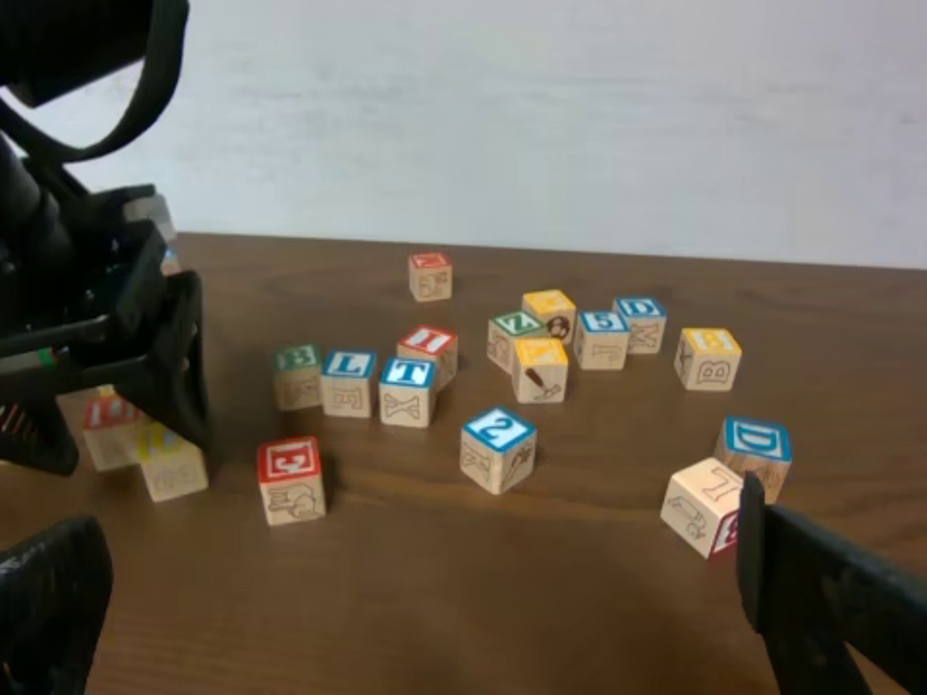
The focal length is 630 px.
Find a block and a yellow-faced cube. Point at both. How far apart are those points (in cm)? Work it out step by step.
Block: pixel (499, 435), depth ≈ 32.8 cm
Yellow-faced cube: pixel (709, 354), depth ≈ 40.1 cm
Gap in the image plane ≈ 15.1 cm
Depth gap = 40.1 - 32.8 = 7.3 cm
Straight-line distance = sqrt(gap in the image plane^2 + depth gap^2) = sqrt(15.1^2 + 7.3^2) = 16.8 cm
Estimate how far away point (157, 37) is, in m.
0.202
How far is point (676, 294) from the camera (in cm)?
53.0
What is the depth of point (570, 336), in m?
0.443
